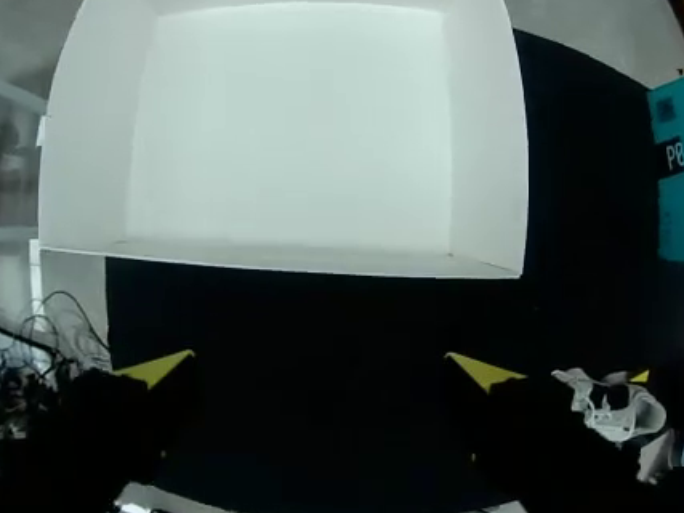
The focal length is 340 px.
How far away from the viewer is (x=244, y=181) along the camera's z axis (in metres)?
0.34

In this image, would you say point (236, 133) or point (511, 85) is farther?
point (236, 133)

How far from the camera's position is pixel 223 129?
1.080 ft

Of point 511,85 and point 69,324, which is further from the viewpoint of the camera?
point 69,324

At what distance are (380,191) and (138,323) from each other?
318 millimetres

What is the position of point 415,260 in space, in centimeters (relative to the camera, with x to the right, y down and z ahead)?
(6.6, 0.4, 29.9)

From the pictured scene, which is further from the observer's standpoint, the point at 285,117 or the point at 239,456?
the point at 239,456

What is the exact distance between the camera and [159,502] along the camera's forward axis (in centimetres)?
116.7

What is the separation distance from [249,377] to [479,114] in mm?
363

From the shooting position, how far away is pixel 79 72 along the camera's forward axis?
0.674ft

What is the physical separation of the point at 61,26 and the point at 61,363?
174.9 centimetres

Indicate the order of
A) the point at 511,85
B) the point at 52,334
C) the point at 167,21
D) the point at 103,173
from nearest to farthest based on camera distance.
the point at 511,85 → the point at 103,173 → the point at 167,21 → the point at 52,334

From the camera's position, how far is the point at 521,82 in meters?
0.20

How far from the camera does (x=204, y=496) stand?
0.37 m

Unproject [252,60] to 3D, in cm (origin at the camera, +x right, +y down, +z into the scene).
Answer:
(-9.7, -22.0, 32.3)

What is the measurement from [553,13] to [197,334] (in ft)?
6.14

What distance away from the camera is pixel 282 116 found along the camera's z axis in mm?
331

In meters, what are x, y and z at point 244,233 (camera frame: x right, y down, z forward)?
(-0.101, -0.024, 0.341)

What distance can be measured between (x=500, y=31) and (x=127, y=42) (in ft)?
1.25

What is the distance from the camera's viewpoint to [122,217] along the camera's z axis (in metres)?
0.32

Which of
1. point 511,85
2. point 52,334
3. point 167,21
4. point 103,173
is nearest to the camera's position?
point 511,85

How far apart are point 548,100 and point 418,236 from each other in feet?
0.86

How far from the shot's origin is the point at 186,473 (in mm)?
368
